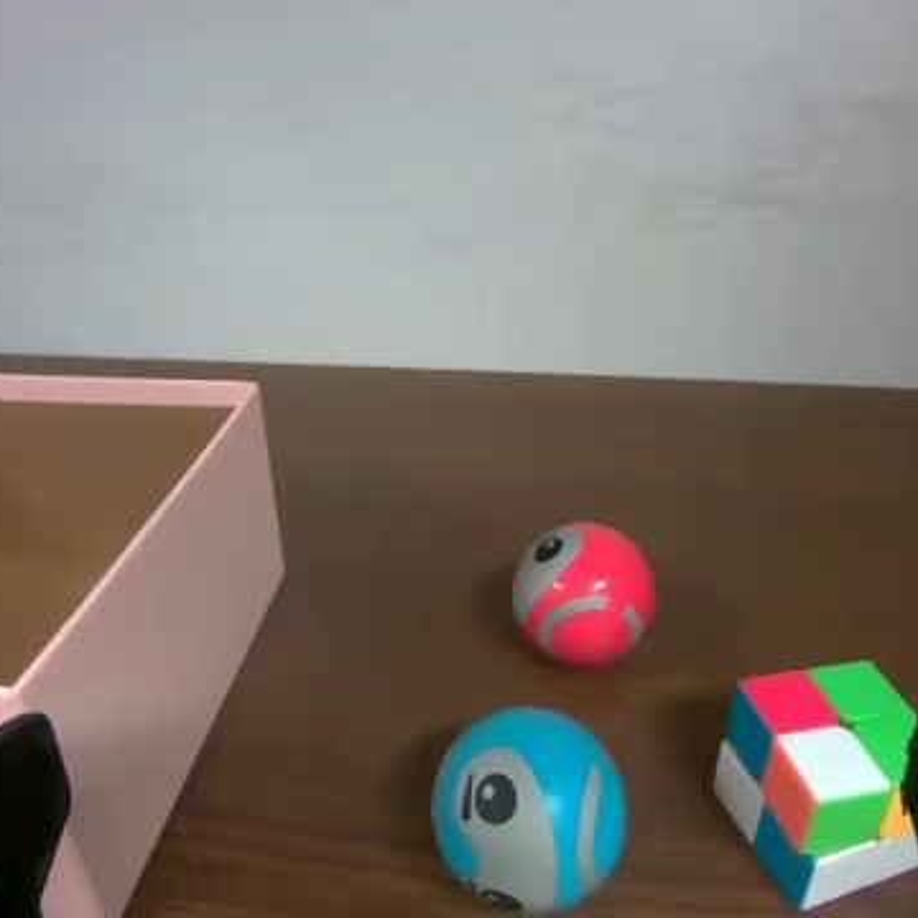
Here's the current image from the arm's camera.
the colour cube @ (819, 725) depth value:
10.3in
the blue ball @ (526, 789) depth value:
9.2in
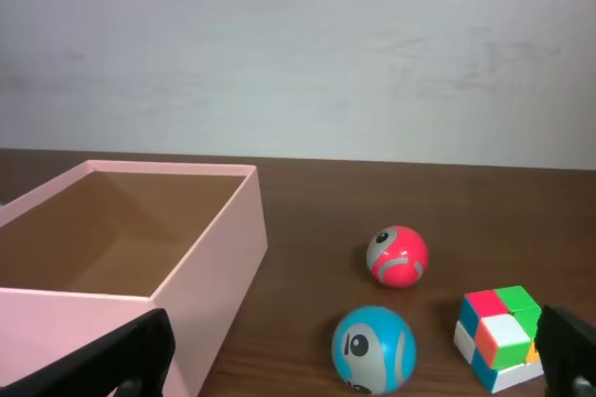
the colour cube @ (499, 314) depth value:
10.2in
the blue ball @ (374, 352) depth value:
9.1in
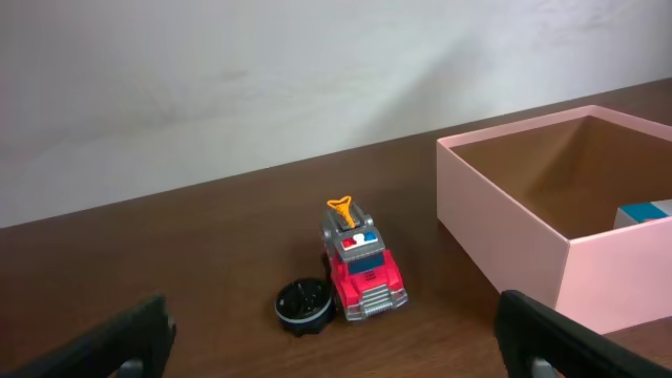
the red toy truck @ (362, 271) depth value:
11.3in
